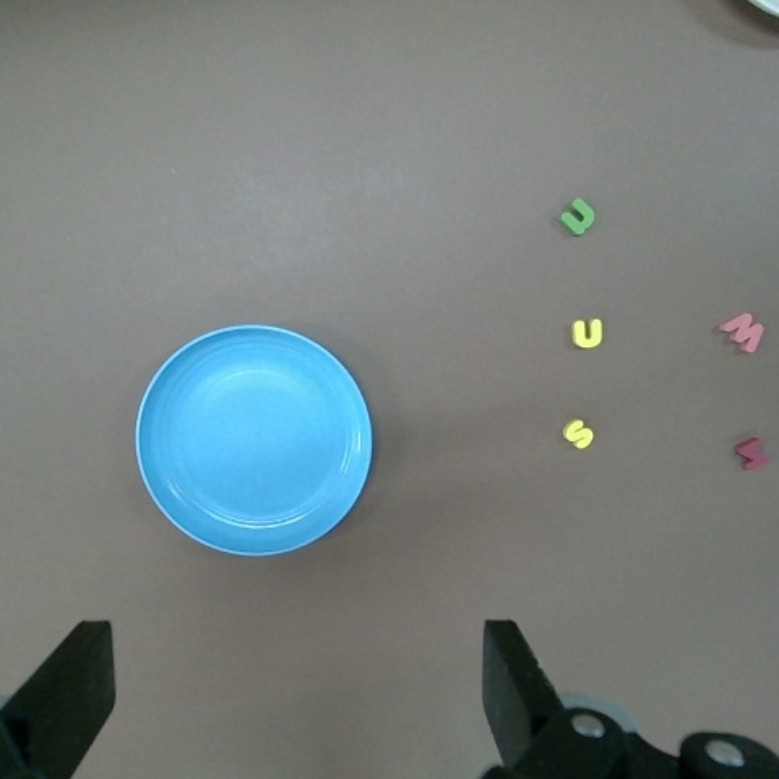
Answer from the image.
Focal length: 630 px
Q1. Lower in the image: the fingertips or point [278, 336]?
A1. the fingertips

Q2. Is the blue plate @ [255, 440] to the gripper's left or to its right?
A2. left

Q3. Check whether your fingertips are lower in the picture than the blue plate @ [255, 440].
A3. yes

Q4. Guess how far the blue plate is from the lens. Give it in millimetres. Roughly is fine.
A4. around 545 mm

